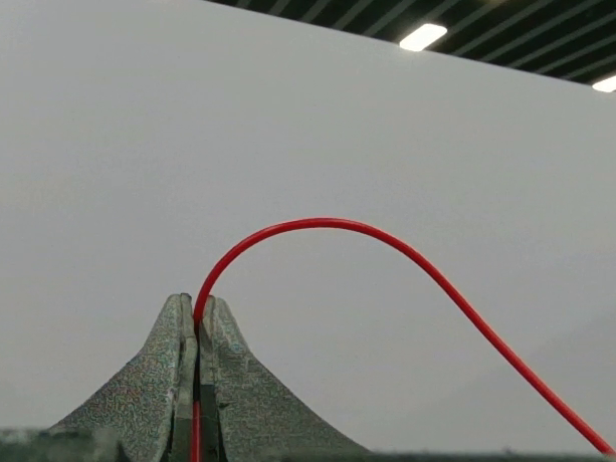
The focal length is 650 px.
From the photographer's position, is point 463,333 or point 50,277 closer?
point 50,277

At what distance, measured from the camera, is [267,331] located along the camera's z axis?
48.3cm

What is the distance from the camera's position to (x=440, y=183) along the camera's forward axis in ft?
1.81

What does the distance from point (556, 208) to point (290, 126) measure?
0.24m

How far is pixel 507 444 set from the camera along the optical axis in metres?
0.55

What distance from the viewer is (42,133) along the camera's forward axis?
0.43m

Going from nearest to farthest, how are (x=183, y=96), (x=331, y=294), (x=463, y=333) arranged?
(x=183, y=96) → (x=331, y=294) → (x=463, y=333)

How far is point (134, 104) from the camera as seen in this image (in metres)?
0.46

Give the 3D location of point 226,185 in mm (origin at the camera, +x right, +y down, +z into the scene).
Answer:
(-62, -34, 481)

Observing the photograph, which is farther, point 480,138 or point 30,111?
point 480,138

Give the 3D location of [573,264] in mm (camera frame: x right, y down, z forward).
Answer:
(219, 29, 591)

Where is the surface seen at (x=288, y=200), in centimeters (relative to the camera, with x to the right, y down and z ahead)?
(-1.7, -2.3, 49.9)

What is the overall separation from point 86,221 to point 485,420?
0.35 metres

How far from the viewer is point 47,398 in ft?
1.36

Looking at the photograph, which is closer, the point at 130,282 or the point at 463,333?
the point at 130,282

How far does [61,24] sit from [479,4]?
2672 mm

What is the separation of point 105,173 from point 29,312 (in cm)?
11.0

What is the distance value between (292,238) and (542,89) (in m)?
0.26

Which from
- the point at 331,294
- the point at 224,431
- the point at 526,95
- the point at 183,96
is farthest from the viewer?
the point at 526,95

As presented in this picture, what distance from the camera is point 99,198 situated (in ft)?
1.46

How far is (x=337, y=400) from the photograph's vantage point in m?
0.50

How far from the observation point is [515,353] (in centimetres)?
56.0

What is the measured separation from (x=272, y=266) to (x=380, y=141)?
13.5cm
